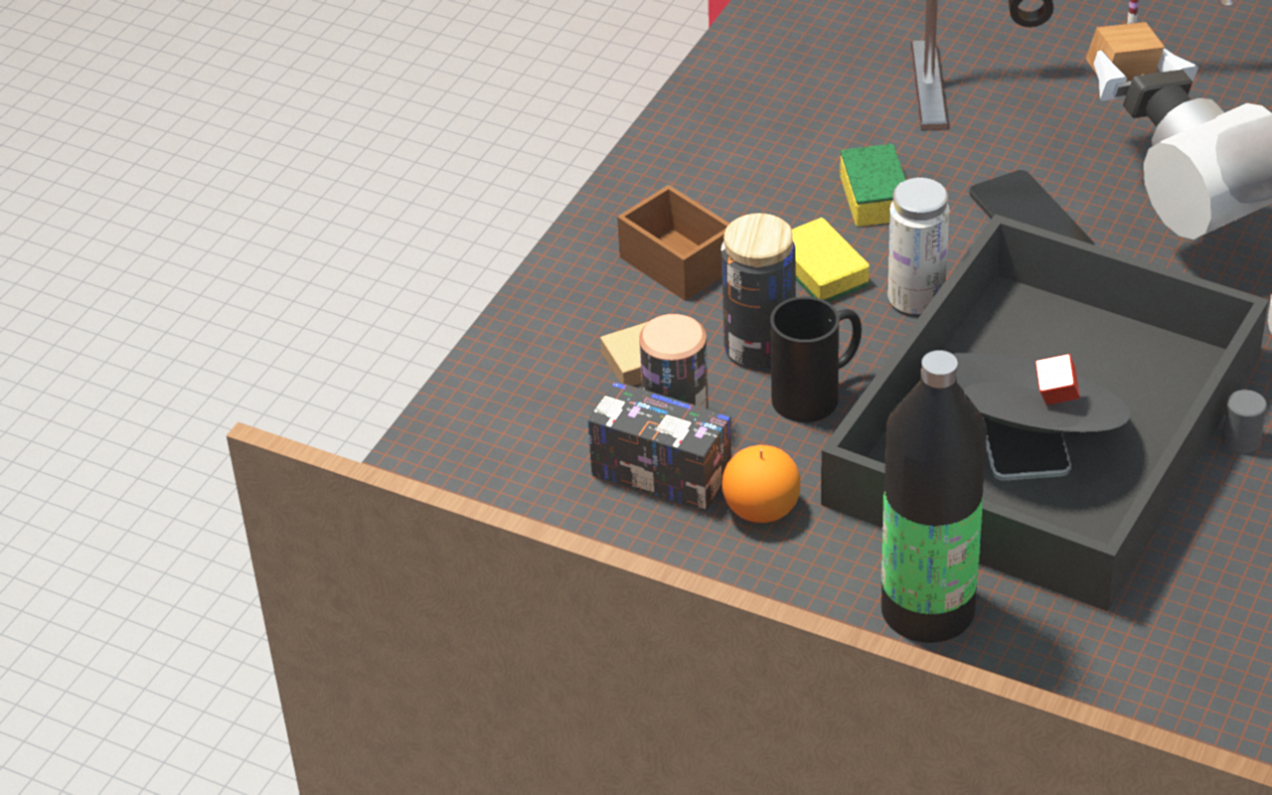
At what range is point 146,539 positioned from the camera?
12.531 feet

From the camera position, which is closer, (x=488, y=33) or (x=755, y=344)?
(x=755, y=344)

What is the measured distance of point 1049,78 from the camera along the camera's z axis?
10.154 feet

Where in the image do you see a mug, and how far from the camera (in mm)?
(808,357), 2630 mm

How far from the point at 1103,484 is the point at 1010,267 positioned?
0.316 metres

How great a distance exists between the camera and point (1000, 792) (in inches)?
88.59

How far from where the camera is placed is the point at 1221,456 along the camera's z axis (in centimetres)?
263.0

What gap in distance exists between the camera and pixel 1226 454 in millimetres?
2632

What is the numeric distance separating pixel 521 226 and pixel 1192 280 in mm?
1765

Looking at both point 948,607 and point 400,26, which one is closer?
point 948,607

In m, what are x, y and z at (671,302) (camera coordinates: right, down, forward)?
(0.037, -0.101, 2.834)

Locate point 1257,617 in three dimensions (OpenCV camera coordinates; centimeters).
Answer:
(57.6, 20.4, 247.4)

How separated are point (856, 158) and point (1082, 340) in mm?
350

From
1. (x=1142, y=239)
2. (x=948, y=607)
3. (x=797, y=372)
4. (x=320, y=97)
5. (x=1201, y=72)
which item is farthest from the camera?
(x=320, y=97)

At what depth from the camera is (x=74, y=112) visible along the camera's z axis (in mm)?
4575

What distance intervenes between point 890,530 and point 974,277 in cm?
46.0

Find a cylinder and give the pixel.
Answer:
(1244, 421)

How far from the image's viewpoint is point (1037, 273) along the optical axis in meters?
2.807

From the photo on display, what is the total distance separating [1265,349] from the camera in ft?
8.993
